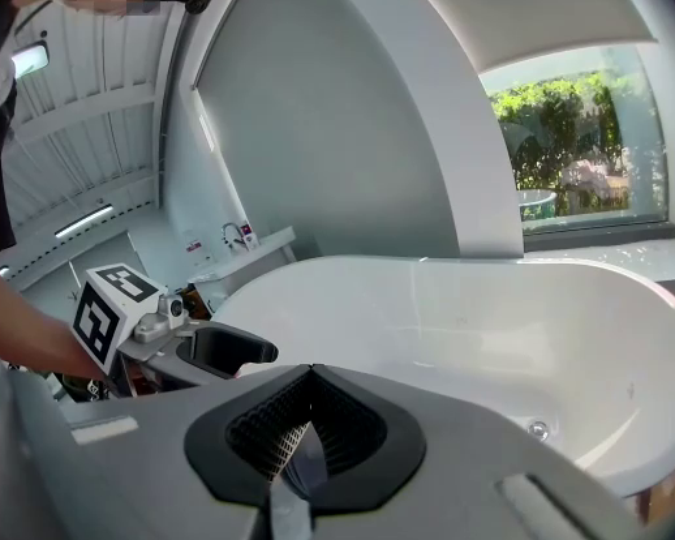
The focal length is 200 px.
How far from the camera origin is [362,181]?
866mm

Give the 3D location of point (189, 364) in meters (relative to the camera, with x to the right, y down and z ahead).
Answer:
(-0.121, 0.080, 0.127)

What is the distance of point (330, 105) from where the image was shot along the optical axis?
0.750 meters

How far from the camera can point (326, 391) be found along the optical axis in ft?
0.273

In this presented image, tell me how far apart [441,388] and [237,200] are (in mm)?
1908

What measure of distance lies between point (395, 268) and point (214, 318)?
0.674 metres

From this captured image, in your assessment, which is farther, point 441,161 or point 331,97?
point 331,97

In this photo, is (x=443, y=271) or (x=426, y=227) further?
(x=426, y=227)

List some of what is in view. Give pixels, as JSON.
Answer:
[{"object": "cloth", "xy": [288, 491]}]

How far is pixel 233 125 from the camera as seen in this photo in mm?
1161

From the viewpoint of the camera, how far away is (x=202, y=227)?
210.6cm

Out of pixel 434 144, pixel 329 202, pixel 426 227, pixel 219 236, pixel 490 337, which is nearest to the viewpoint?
pixel 434 144

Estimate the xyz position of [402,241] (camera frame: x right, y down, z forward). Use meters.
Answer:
(0.301, -0.130, 0.898)

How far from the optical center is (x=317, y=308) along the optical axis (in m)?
0.848

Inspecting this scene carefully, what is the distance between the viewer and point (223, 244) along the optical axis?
1.896 meters

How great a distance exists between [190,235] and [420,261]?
2601 millimetres

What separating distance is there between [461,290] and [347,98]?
0.889m

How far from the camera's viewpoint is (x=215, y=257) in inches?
88.05
